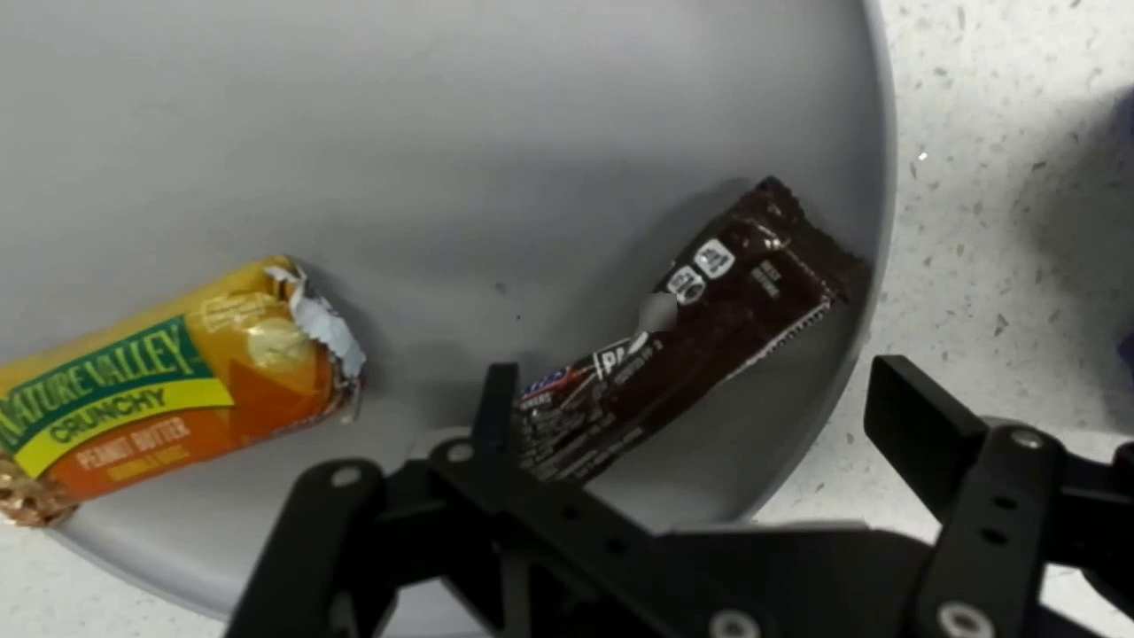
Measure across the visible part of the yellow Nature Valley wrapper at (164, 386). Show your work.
Physical size ≈ 4.0 cm
Endpoints: (137, 315), (194, 463)
Size in the image = sqrt((194 - 137)^2 + (463 - 315)^2) = 159 px
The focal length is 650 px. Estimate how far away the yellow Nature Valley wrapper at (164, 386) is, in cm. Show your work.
Distance = focal length * physical size / size in the image = 650 * 4.0 / 159 = 16.4 cm
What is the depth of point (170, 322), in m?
0.152
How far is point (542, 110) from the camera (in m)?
0.153
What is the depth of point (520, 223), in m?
0.164
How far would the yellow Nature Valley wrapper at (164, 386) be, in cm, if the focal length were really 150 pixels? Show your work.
Distance = focal length * physical size / size in the image = 150 * 4.0 / 159 = 3.8 cm
